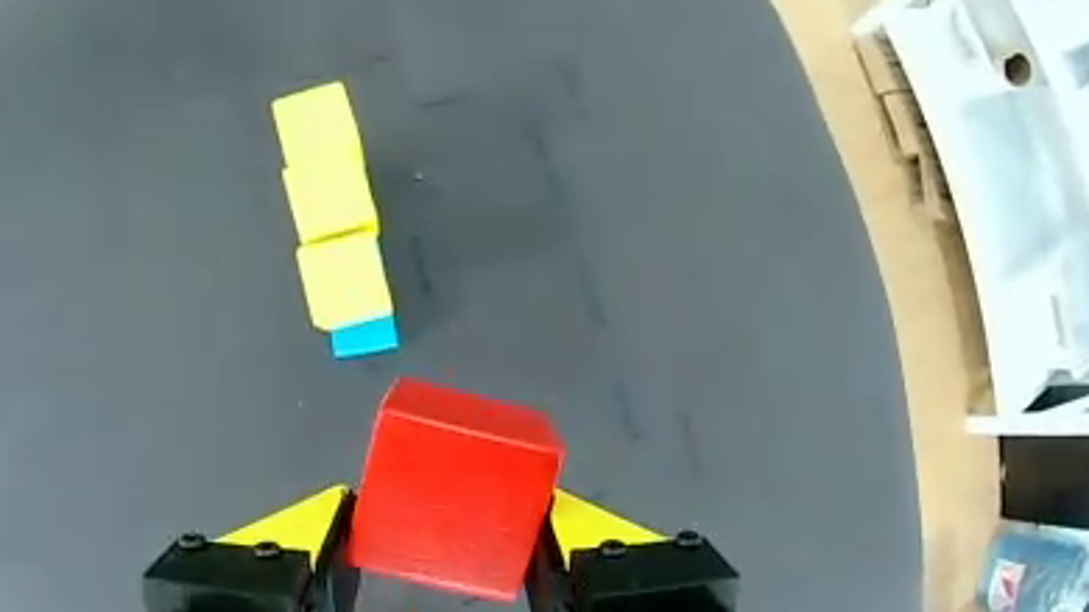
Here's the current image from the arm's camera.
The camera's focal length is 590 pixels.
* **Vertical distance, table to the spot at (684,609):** 23.0 centimetres
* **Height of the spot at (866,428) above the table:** 0.0 centimetres
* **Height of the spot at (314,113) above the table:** 8.8 centimetres
